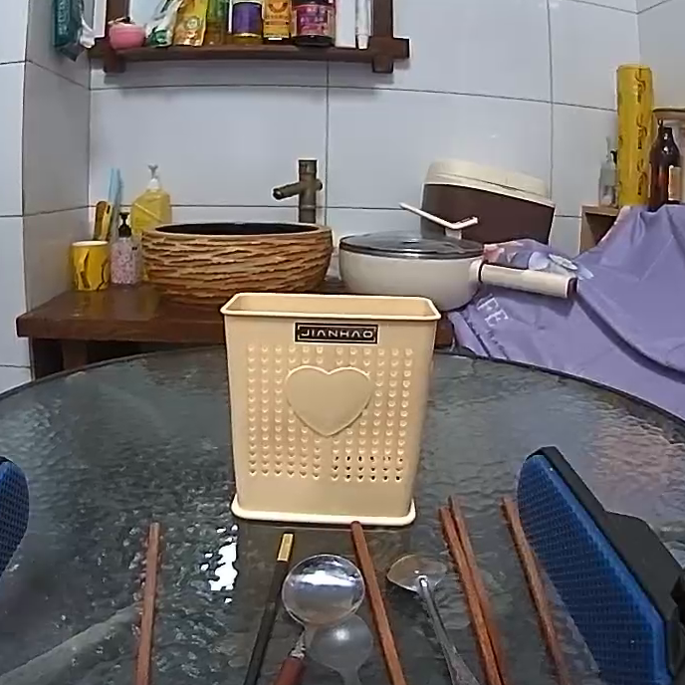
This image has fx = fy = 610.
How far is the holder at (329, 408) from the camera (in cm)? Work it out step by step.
Physical size ≈ 13.1 cm
Edges: (231, 407), (424, 413)
Size in the image = √((424 - 231)² + (413 - 407)²) = 193 px
Distance from the camera = focal length × physical size / size in the image = 610 × 13.1 / 193 = 41.4 cm
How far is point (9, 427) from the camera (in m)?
0.57
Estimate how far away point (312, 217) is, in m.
1.43
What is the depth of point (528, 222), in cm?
126.3
